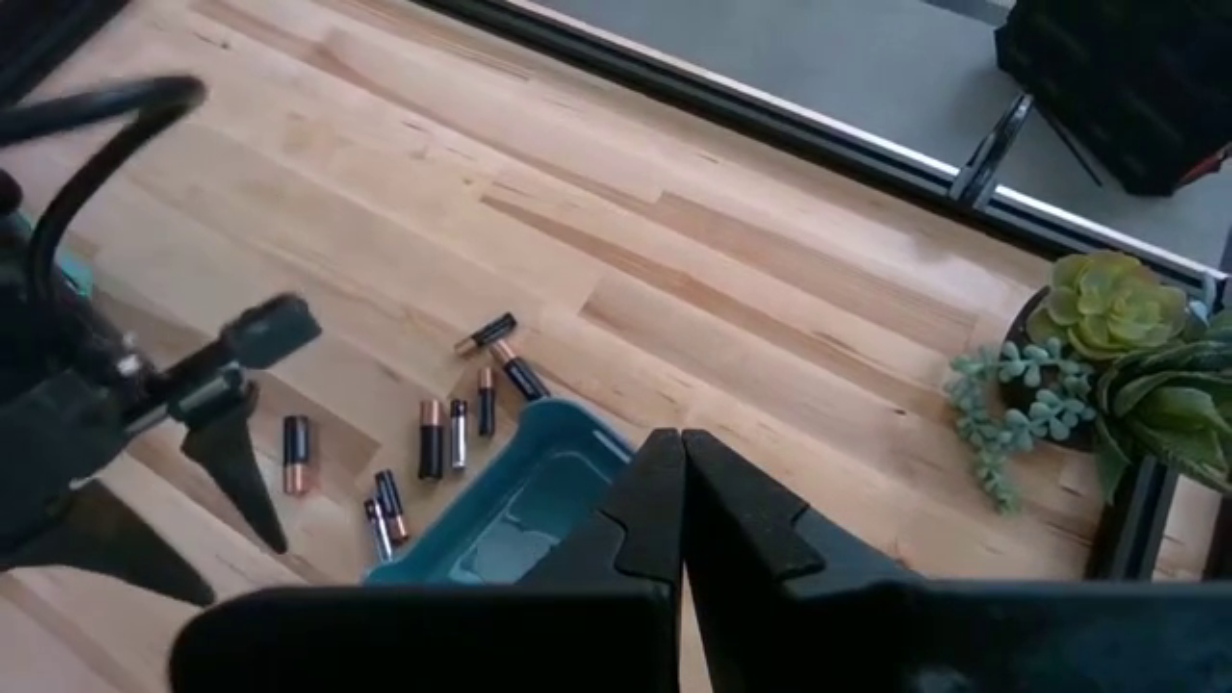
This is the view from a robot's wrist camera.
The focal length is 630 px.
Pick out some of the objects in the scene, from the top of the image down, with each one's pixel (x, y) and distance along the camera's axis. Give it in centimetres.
- black bag: [1146, 85], 124.9 cm
- green succulent plant: [1107, 305], 32.4 cm
- black and copper battery: [505, 324], 41.4 cm
- black and copper battery: [520, 374], 39.9 cm
- green succulent plant: [1061, 384], 32.5 cm
- black and copper battery: [486, 387], 39.9 cm
- black plant pot: [1013, 393], 34.9 cm
- green succulent plant: [1171, 405], 28.1 cm
- black and copper battery: [459, 409], 39.3 cm
- black and copper battery: [432, 441], 38.4 cm
- teal plastic tray: [561, 461], 37.6 cm
- black and copper battery: [389, 503], 37.8 cm
- black and copper battery: [384, 543], 37.0 cm

